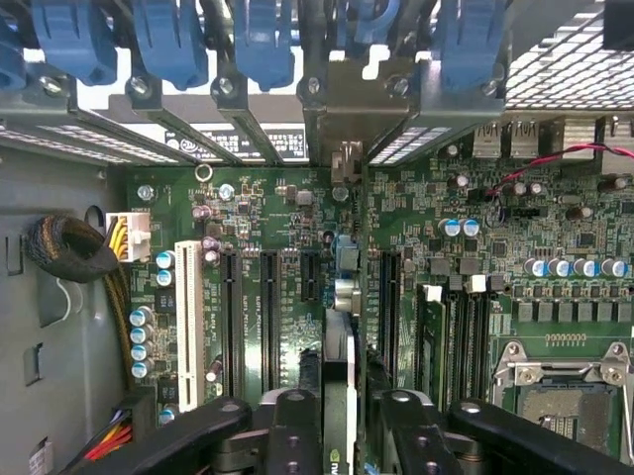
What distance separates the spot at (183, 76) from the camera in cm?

8.2cm

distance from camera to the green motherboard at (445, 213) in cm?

20.1cm

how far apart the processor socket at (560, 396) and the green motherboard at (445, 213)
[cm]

11.7cm

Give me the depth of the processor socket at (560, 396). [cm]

20.6cm

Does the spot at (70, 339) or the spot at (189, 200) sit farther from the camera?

The spot at (189, 200)

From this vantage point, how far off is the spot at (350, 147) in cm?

13.5cm

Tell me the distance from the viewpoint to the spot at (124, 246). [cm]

17.5cm

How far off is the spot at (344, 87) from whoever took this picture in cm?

9.1cm

